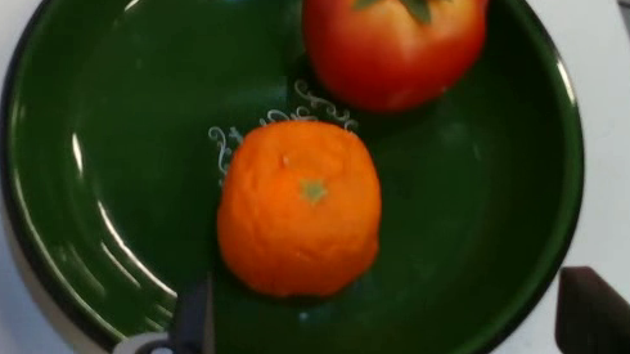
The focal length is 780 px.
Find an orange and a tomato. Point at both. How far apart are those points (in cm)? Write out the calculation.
Orange: at (301, 207), depth ≈ 26.7 cm
Tomato: at (395, 13), depth ≈ 28.7 cm
Gap across the image ≈ 7.9 cm
Depth gap = 28.7 - 26.7 = 2.0 cm
Straight-line distance = √(gap across the image² + depth gap²) = √(7.9² + 2.0²) = 8.1 cm
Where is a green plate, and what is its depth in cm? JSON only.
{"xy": [122, 108], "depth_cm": 33.5}
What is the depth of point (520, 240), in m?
0.295
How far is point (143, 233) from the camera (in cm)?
31.1
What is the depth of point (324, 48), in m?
0.304
